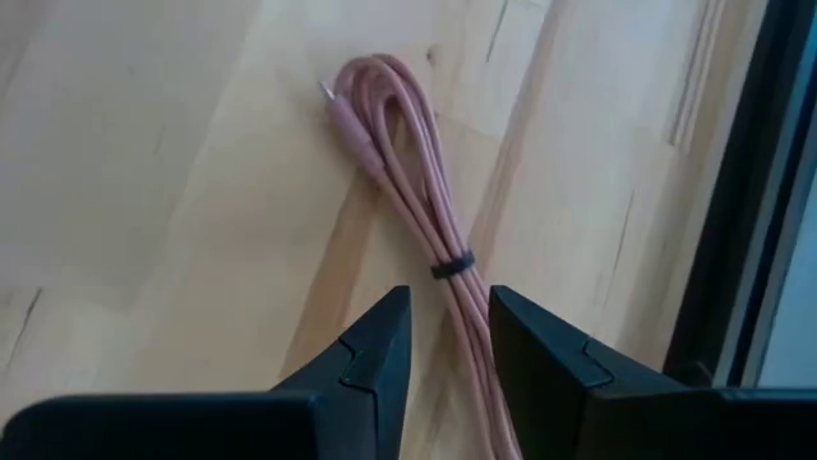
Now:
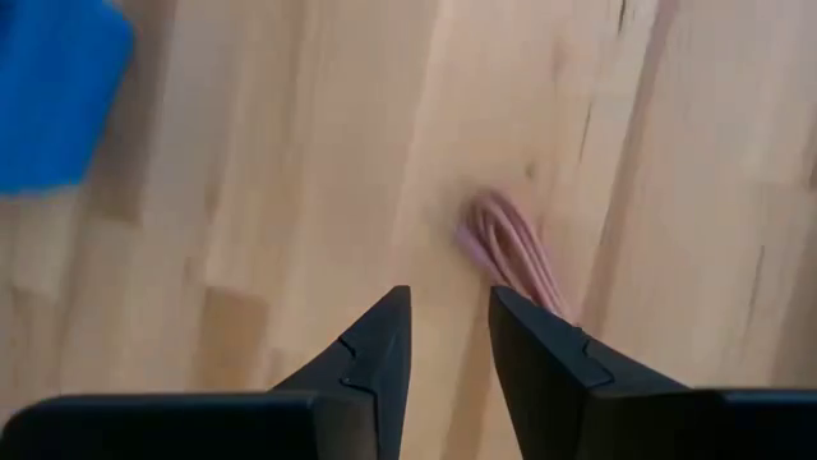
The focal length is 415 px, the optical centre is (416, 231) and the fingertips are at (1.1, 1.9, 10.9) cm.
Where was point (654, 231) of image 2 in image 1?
[548, 159]
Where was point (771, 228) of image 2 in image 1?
[641, 174]
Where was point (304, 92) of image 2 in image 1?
out of view
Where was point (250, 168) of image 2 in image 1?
out of view
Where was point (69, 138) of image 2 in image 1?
out of view
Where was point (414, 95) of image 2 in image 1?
out of view
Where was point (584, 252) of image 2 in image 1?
[479, 166]
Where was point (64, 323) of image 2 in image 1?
out of view
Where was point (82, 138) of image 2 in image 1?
out of view
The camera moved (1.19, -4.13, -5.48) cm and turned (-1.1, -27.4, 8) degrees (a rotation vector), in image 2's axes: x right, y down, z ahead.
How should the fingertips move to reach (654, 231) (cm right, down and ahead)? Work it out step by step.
Match in image 1: (548, 159)
Lens distortion: small
Corrected for the turn = (548, 159) rotated by (1.1, 27.4, -8) degrees = (814, 84)
Parallax in x = 814 - 654 = 160 px
Pixels from centre = 814 - 416 = 398 px
Depth = (focal length * move right - pixels from centre * move ahead) / parallax = (415 * 1.19 - 398 * (-5.48)) / 160 = (493.85 - (-2181.04)) / 160 = 2674.89 / 160 = 16.7 cm
Right of the camera = (x - centre x) * depth / focal length = (654 - 416) * 16.7 / 415 = 9.6 cm
Down from the camera = (y - centre y) * depth / focal length = (231 - 231) * 16.7 / 415 = 0.0 cm
From the fingertips = (right, down, depth) - fingertips = (9.6, 0.0, 16.7) - (1.1, 1.9, 10.9) = (8.5, -1.9, 5.8) cm
Would closing now pinch that exact spot? no
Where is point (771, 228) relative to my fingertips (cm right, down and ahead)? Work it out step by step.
Match in image 1: (641, 174)
Lens distortion: small
Corrected for the turn = (641, 174) rotated by (1.1, 27.4, -8) degrees = (1009, 64)
Parallax in x = 1009 - 771 = 238 px
Pixels from centre = 1009 - 416 = 593 px
Depth = (focal length * move right - pixels from centre * move ahead) / parallax = (415 * 1.19 - 593 * (-5.48)) / 238 = (493.85 - (-3249.64)) / 238 = 3743.49 / 238 = 15.7 cm
Right of the camera ~ 13.6 cm
Down from the camera ~ -0.1 cm
From the fingertips = (right, down, depth) - fingertips = (13.6, -0.1, 15.7) - (1.1, 1.9, 10.9) = (12.5, -2.0, 4.8) cm
Would closing now pinch that exact spot? no
